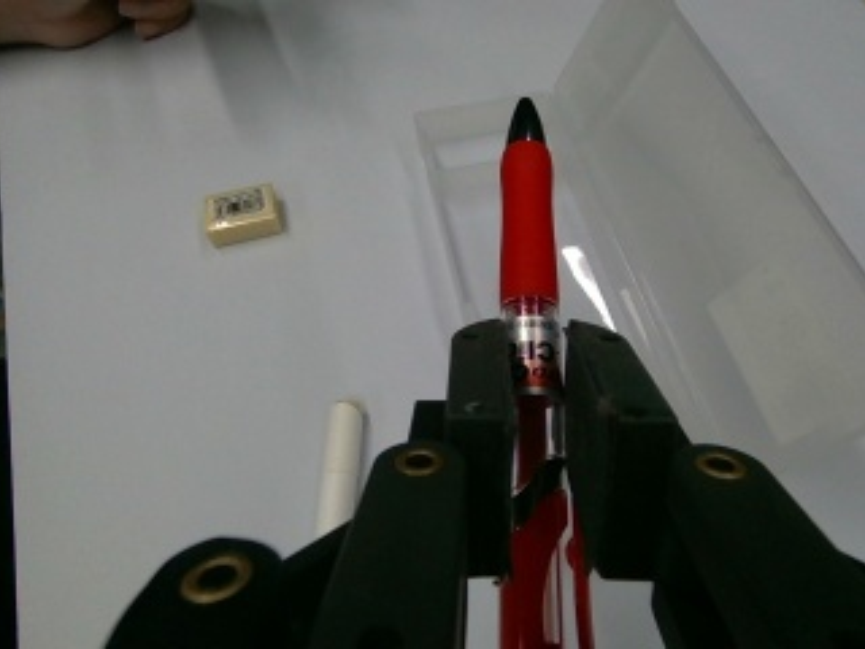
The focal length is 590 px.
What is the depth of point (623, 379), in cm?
7.8
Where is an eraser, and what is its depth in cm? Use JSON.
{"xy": [241, 214], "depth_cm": 26.9}
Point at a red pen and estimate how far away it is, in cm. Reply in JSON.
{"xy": [528, 588], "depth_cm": 8.2}
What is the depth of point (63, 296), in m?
0.26
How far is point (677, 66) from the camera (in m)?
0.22
